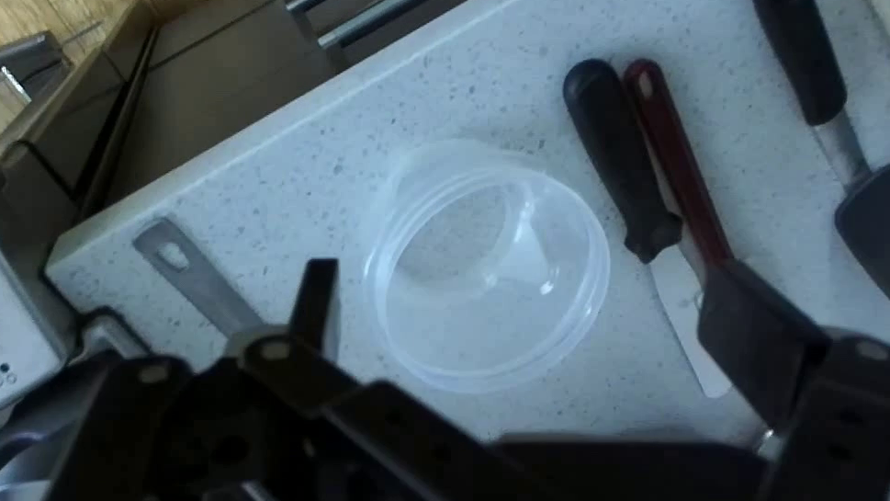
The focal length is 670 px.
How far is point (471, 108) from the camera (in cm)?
34.4
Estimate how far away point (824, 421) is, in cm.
9.0
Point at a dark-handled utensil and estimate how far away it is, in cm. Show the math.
Pixel: (594, 97)
Edges: (625, 240), (678, 216)
Apparent size = √((678 − 625)² + (240 − 216)²) = 58 px
Real size ≈ 3.2 cm
Depth = focal length × real size ÷ apparent size = 670 × 3.2 ÷ 58 = 37.0 cm
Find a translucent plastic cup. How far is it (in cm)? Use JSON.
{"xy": [489, 258], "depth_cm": 38.3}
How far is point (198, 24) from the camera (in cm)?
86.2
